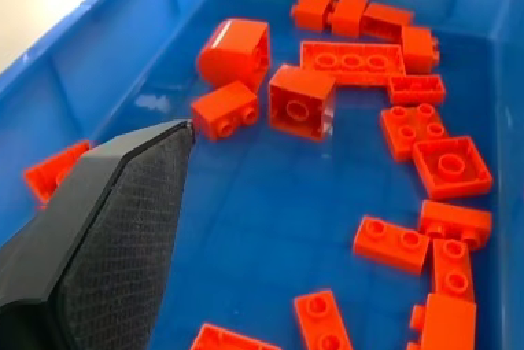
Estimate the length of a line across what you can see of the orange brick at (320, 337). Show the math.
Actual size: about 1.5 cm
Edge pixels: (305, 342), (344, 330)
Size in the image = sqrt((344 - 305)^2 + (342 - 330)^2) = 41 px
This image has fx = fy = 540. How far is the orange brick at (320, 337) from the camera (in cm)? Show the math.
Distance = focal length * actual size / size in the image = 540 * 1.5 / 41 = 19.8 cm
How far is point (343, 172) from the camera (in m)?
0.263
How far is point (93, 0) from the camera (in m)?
0.262
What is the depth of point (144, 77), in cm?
30.8
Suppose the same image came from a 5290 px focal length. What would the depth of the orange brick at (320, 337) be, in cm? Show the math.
Distance = focal length * actual size / size in the image = 5290 * 1.5 / 41 = 193.5 cm
